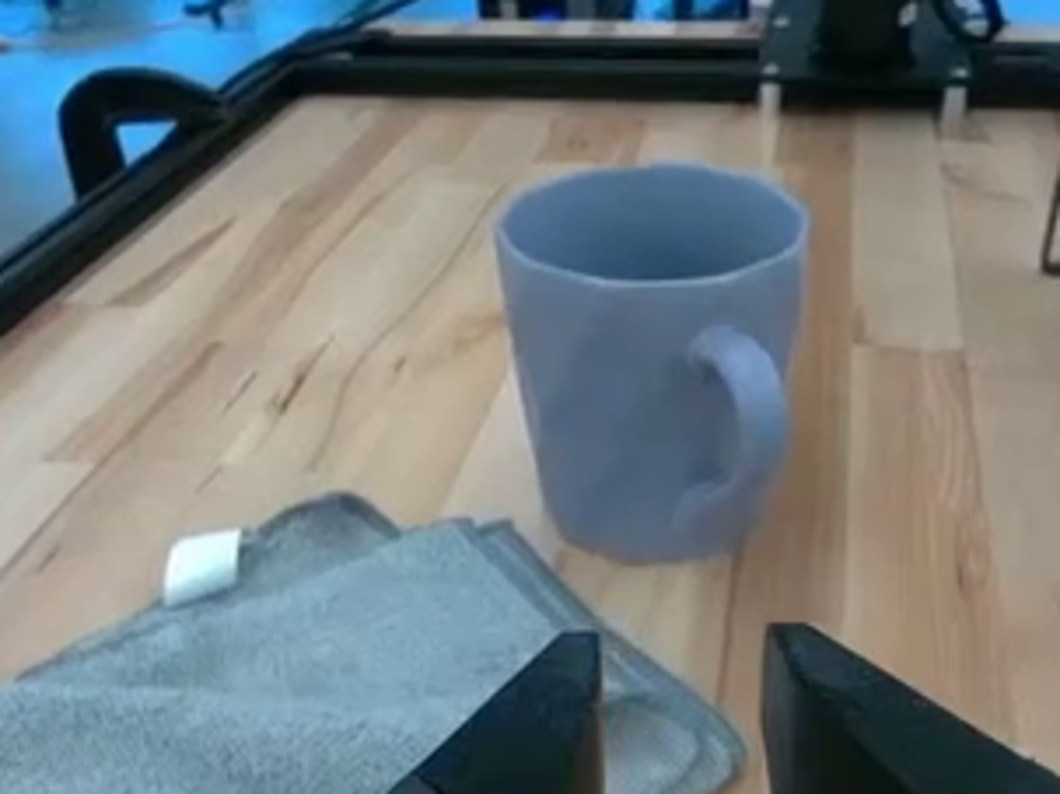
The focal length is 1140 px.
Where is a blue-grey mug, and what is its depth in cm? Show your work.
Position in the image: (648, 253)
Edges: (652, 166), (652, 557)
Size in the image = 557 - 166 = 391 px
Actual size ≈ 12.4 cm
Distance = focal length · actual size / size in the image = 1140 · 12.4 / 391 = 36.2 cm
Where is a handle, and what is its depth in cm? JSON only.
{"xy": [725, 351], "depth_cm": 28.9}
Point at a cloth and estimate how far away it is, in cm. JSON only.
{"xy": [166, 764], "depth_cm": 26.5}
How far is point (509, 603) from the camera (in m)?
0.33
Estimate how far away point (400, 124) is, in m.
0.70
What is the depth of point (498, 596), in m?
0.33
